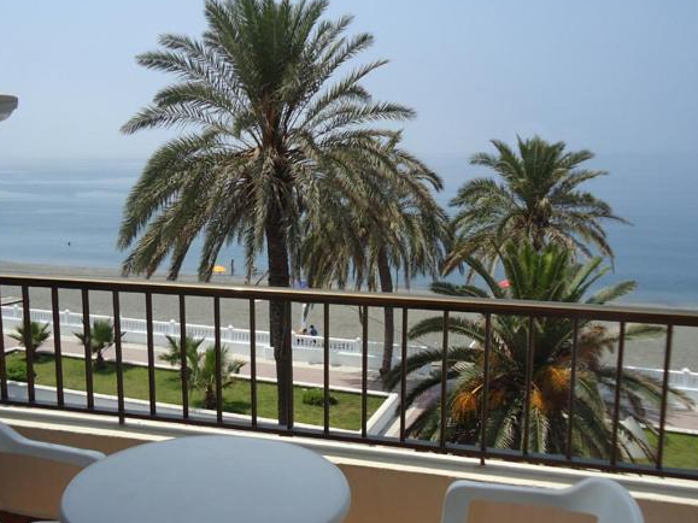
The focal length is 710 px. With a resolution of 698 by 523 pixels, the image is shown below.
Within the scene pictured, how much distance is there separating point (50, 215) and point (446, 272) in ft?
231

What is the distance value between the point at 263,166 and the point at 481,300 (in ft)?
28.9

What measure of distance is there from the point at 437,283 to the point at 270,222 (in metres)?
3.12

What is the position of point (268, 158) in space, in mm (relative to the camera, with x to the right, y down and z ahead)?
(-1253, -1595, 11000)

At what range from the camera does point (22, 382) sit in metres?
17.4

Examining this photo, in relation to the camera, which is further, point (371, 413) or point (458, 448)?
point (371, 413)

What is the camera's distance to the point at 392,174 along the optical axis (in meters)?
11.4

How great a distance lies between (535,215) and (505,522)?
15.4 m

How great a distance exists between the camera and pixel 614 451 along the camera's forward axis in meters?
2.53

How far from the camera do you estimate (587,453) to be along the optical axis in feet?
32.2

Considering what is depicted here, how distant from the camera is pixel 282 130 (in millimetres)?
11284

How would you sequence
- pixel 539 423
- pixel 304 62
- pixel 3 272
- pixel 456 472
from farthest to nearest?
pixel 304 62, pixel 539 423, pixel 3 272, pixel 456 472

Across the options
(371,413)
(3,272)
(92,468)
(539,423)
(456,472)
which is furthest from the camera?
(371,413)

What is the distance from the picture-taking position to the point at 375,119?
11.7 m

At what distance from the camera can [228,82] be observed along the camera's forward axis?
1105 centimetres

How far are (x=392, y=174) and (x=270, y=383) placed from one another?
8.31 meters

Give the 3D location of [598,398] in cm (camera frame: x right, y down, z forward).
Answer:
(326, 179, 949)

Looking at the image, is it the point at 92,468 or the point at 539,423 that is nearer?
the point at 92,468

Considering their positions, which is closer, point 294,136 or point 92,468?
point 92,468

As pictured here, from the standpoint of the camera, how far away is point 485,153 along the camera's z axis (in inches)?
706

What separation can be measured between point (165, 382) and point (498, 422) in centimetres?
1124

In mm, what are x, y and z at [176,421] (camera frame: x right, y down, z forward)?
(-708, 655, 2885)

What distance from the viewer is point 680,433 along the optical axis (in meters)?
16.1
